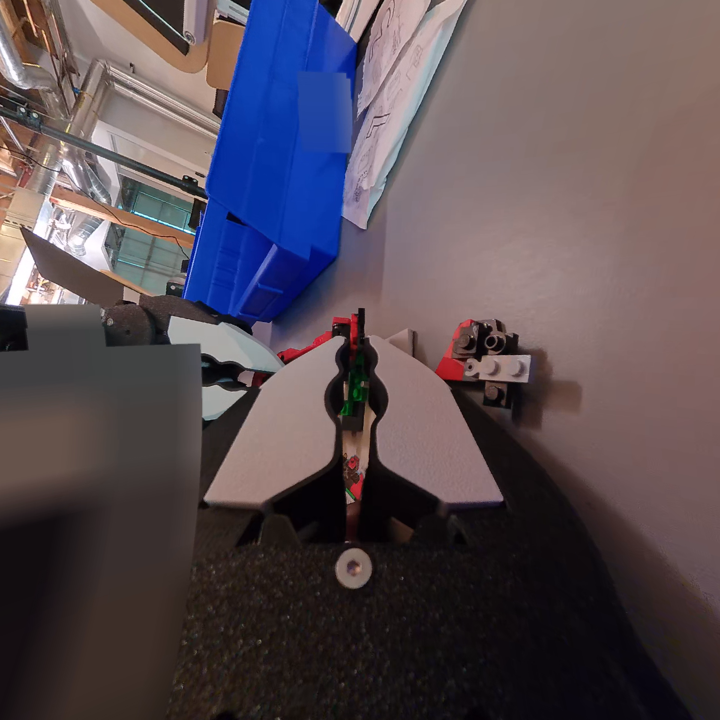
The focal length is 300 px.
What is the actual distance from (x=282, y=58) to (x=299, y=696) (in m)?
0.37

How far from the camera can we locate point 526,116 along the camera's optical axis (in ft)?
0.39

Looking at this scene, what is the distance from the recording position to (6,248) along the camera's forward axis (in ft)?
11.65

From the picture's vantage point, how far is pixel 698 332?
6.8 cm

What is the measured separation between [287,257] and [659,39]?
19.9cm

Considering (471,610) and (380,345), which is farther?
(380,345)

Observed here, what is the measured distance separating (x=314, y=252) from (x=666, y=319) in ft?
0.71

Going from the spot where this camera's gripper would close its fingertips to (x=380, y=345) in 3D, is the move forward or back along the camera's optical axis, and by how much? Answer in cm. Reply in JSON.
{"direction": "back", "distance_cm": 2.7}

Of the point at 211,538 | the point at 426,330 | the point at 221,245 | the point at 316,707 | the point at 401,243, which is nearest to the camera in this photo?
the point at 316,707

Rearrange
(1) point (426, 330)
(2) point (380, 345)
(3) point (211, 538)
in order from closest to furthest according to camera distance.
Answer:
(3) point (211, 538) < (2) point (380, 345) < (1) point (426, 330)

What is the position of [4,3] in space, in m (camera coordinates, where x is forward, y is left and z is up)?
(2.895, 3.405, 3.419)

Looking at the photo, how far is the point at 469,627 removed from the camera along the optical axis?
1.71 inches

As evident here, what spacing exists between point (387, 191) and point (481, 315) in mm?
133

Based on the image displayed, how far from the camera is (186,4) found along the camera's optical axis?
33.4 centimetres

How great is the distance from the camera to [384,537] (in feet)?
0.45

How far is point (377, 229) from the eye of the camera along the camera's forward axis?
20.6 cm

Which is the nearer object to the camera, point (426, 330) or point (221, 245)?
point (426, 330)

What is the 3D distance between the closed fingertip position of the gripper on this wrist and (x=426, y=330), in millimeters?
33

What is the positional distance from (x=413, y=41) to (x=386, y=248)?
144 millimetres

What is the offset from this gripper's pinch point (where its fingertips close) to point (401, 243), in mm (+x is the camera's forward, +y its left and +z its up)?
(33, -26, 59)

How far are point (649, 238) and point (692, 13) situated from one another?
62 mm

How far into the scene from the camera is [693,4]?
0.08 metres

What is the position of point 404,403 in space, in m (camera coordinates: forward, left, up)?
(0.089, -0.013, -0.013)

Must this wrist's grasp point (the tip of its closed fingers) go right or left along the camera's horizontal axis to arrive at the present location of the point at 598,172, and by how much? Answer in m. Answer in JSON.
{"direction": "right", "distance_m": 0.075}

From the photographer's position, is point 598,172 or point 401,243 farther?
point 401,243

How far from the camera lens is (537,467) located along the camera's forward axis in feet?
0.23

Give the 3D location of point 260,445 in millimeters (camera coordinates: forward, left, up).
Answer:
(76, 25, -22)
